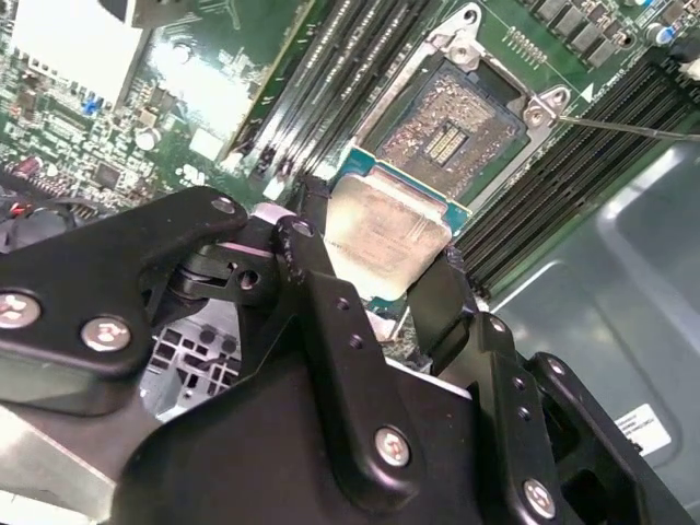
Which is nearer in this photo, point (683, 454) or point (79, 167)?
point (683, 454)

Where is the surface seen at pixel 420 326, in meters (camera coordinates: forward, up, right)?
(0.141, -0.021, 0.023)

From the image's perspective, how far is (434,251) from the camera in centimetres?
14.9

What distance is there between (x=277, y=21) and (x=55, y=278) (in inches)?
6.22

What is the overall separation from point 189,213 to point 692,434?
0.581ft

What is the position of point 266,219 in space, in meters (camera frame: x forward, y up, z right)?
(0.119, 0.011, -0.022)

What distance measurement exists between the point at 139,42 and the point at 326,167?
3.83 inches

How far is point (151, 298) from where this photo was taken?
0.085 meters

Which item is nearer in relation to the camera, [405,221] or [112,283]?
[112,283]

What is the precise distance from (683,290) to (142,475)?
0.206 m

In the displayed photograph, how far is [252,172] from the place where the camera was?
0.204 m

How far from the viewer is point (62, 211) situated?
0.234 metres

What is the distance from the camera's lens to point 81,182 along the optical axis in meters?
0.227

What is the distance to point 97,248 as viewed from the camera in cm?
7.2

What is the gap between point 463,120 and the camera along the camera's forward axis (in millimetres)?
200

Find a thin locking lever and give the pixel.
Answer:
[629,128]

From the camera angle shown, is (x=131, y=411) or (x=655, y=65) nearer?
(x=131, y=411)

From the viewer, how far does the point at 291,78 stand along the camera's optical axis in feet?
0.630

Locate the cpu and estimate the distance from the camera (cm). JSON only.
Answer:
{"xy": [385, 232], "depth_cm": 14.7}
